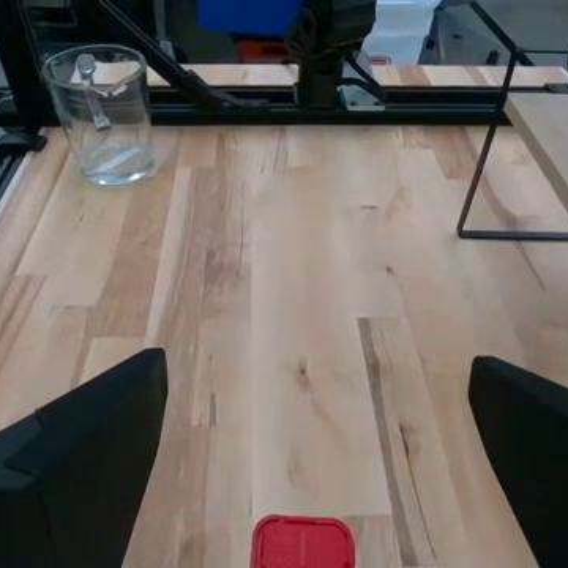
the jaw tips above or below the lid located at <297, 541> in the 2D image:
above
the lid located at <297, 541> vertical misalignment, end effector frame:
down: 6 inches
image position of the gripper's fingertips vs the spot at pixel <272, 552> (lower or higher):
higher
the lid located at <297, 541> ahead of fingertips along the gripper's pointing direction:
3 inches
